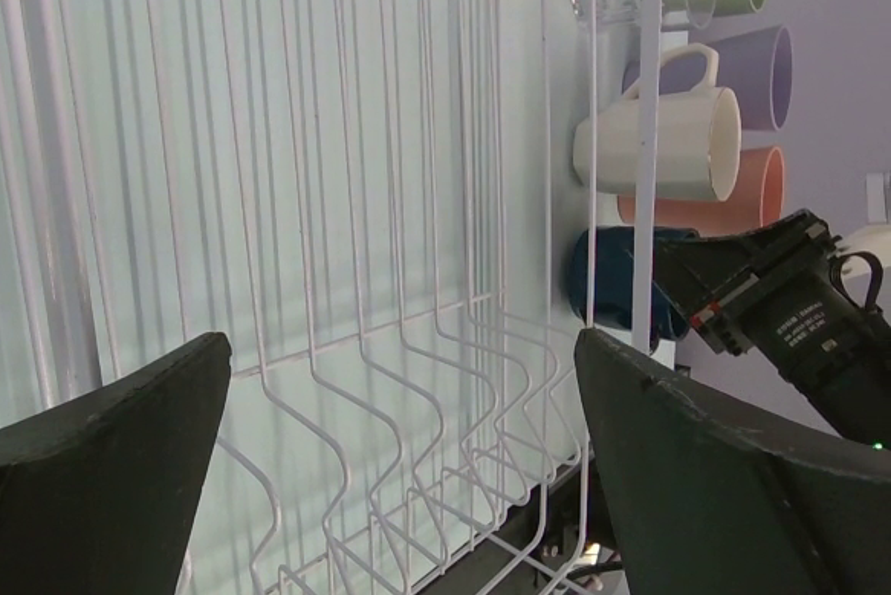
how far left-right is the cream-white mug at (699, 121) relative to the hand
Measure in cm.
right: 20.7 cm

What is the separation between the fingertips and the dark blue mug at (613, 240) (cm)?
37.1 cm

Forward gap along the approach axis between gripper tips and the cream-white mug at (699, 121) (cm)?
26.3 cm

